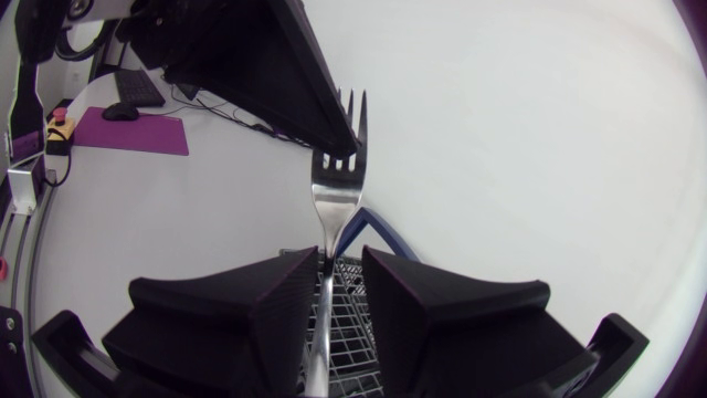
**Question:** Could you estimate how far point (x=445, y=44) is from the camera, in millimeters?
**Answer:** That's 699 millimeters.

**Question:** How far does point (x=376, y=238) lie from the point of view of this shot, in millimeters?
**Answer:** Close to 686 millimeters.

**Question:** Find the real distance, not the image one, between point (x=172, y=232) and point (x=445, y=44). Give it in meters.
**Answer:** That's roughly 0.910 meters.

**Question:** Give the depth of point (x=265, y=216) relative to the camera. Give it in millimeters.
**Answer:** 527 millimeters from the camera.

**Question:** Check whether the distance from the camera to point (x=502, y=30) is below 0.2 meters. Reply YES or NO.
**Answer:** NO

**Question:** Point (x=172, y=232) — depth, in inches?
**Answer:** Its depth is about 13.6 inches.

